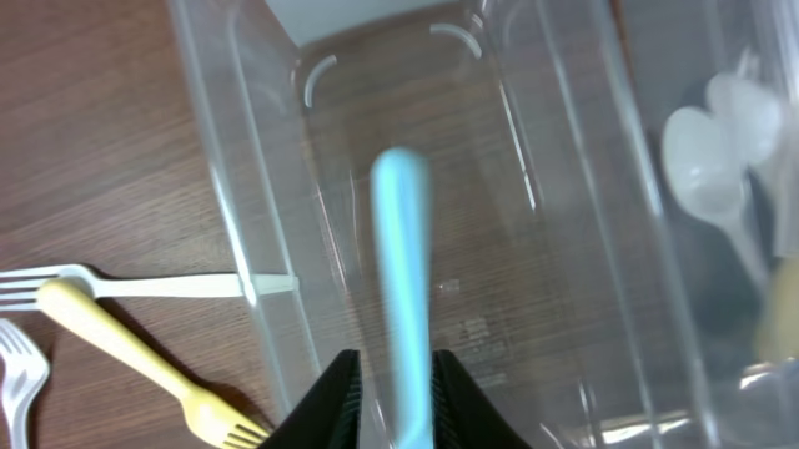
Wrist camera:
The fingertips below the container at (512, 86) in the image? yes
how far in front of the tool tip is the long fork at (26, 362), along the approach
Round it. approx. 0.11 meters
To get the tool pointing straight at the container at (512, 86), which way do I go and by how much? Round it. right: 0.06 meters / up: 0.04 meters
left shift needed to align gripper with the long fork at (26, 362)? yes
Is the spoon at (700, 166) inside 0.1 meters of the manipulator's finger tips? no
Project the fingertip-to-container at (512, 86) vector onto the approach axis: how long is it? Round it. approx. 0.16 meters
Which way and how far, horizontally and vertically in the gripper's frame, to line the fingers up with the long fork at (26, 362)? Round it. left: 0.23 meters / down: 0.11 meters
